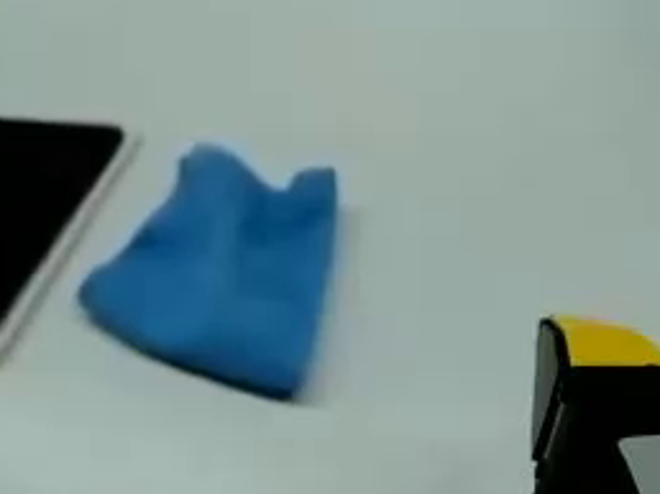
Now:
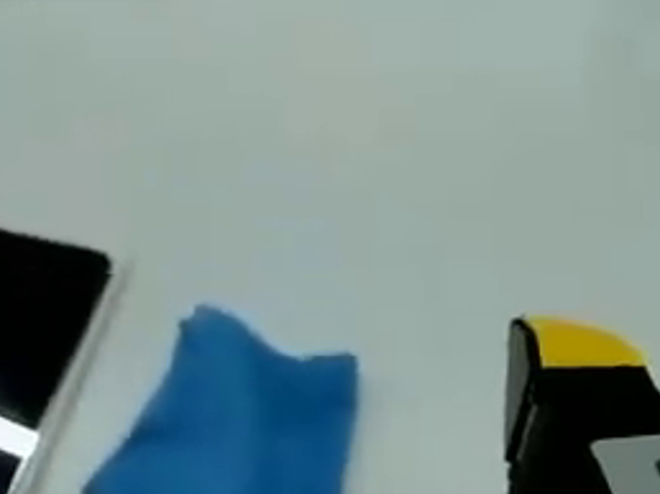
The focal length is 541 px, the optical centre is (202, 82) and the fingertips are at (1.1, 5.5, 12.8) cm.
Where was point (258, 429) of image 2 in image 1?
[245, 240]
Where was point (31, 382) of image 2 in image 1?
[39, 230]
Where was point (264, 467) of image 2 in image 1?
[249, 273]
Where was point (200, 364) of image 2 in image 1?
[195, 192]
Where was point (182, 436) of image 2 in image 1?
[176, 246]
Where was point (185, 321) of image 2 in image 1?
[184, 158]
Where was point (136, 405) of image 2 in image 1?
[137, 221]
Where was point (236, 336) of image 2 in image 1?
[230, 169]
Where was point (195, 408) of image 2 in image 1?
[188, 224]
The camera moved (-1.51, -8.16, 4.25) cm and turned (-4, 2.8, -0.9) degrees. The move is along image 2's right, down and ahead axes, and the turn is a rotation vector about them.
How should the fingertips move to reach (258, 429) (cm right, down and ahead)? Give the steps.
Match in image 1: (245, 240)
Lens distortion: too large to triangulate
Depth by eye ≈ 17.2 cm
Right of the camera ≈ 2.1 cm
Down from the camera ≈ 13.0 cm
From the fingertips = (right, down, depth) - fingertips = (2.1, 13.0, 17.2) - (1.1, 5.5, 12.8) = (1.0, 7.5, 4.4) cm
Between the fingers? no
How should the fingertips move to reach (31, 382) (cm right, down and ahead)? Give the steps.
Match in image 1: (39, 230)
Lens distortion: too large to triangulate
Depth by eye ≈ 20.2 cm
Right of the camera ≈ -7.4 cm
Down from the camera ≈ 13.2 cm
From the fingertips = (right, down, depth) - fingertips = (-7.4, 13.2, 20.2) - (1.1, 5.5, 12.8) = (-8.5, 7.7, 7.4) cm
Between the fingers? no
